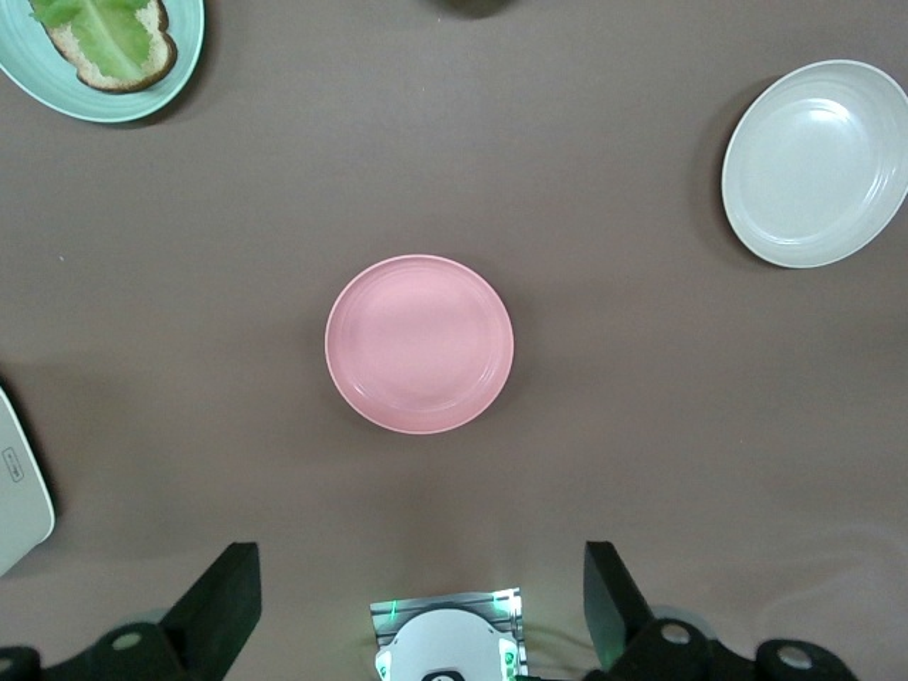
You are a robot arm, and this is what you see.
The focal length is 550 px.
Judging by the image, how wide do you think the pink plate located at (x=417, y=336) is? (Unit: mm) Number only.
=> 197
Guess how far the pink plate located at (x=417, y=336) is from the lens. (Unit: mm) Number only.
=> 598
